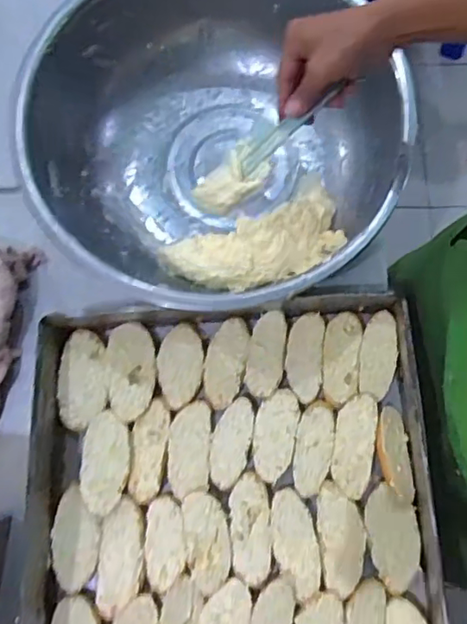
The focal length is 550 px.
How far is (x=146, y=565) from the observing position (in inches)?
22.37

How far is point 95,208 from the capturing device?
618 mm

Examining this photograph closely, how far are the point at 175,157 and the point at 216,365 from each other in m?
0.257

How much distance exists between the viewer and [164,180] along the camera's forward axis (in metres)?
0.660

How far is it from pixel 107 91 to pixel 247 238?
235 mm

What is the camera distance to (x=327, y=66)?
16.65 inches

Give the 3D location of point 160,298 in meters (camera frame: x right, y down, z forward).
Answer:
(-0.060, -0.015, 0.498)

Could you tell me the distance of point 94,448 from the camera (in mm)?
587

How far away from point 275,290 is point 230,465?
0.651ft

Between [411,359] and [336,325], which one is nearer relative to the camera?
[411,359]

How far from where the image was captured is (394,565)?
54.3 centimetres

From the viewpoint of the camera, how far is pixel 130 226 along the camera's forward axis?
64.3 centimetres

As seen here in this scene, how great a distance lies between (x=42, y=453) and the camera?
56.4cm

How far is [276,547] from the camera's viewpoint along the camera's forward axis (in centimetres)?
55.5

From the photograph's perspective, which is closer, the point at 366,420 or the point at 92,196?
the point at 366,420

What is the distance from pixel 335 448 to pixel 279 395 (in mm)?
77

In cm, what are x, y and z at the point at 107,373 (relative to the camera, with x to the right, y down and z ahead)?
(-12.2, 5.8, 60.0)

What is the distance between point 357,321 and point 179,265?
20.0cm

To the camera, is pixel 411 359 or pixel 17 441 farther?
pixel 17 441

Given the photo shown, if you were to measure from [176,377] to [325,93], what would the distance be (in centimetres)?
32.1

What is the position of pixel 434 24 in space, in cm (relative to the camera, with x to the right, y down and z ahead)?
(15.1, -21.7, 37.6)

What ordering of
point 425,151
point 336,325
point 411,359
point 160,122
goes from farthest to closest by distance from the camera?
point 425,151 → point 160,122 → point 336,325 → point 411,359

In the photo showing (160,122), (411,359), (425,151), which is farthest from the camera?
(425,151)
